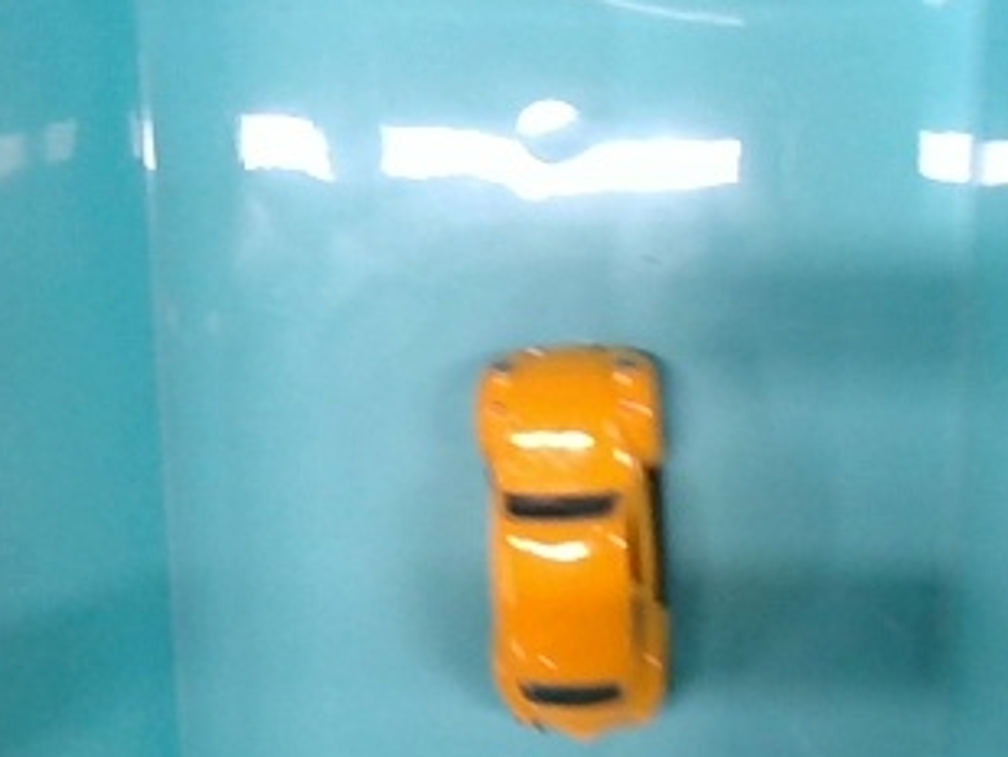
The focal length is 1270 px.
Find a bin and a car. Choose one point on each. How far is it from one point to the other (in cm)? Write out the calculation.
Bin: pixel (17, 487), depth ≈ 29.6 cm
Car: pixel (575, 540), depth ≈ 31.4 cm
Gap across the image ≈ 13.1 cm
Depth gap = 31.4 − 29.6 = 1.8 cm
Straight-line distance = √(gap across the image² + depth gap²) = √(13.1² + 1.8²) = 13.2 cm
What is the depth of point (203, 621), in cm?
36.5
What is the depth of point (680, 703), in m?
0.362
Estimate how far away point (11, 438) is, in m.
0.293
